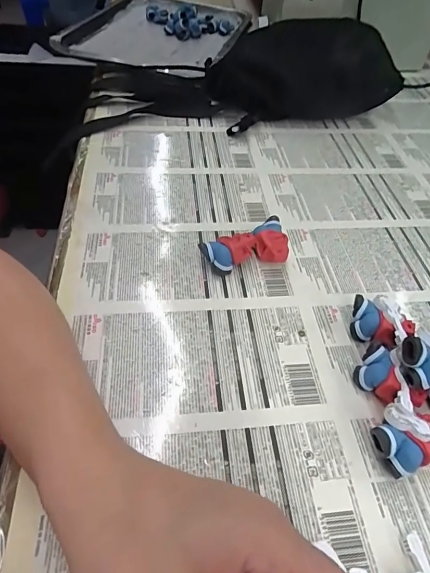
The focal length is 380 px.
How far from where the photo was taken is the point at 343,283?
33.7 centimetres

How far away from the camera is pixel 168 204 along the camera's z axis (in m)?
0.387

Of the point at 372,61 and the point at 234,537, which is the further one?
the point at 372,61

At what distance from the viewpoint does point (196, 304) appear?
1.008 feet

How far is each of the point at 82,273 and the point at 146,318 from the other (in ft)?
0.238

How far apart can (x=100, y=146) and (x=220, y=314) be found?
0.282m

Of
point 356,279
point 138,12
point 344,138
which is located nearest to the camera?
point 356,279

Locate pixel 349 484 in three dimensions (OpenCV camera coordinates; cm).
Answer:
(8.0, 11.8, 22.7)

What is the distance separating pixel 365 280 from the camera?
34.0 centimetres

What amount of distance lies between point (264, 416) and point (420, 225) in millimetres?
277

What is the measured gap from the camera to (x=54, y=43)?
590mm

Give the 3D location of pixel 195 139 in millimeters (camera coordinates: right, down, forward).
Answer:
(-24, -184, 477)

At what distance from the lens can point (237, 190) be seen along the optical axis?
417 millimetres

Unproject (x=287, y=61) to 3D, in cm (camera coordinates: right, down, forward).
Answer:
(9.6, -30.0, 50.7)

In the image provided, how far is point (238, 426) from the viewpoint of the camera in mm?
246

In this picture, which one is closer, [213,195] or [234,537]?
[234,537]

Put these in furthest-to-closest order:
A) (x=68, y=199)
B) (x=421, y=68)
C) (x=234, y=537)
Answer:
1. (x=421, y=68)
2. (x=68, y=199)
3. (x=234, y=537)

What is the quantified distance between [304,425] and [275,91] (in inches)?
17.46

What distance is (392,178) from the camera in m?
0.451

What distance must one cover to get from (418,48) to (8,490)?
0.829 meters

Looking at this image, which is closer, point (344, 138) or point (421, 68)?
point (344, 138)

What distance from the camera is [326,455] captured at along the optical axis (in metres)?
0.237
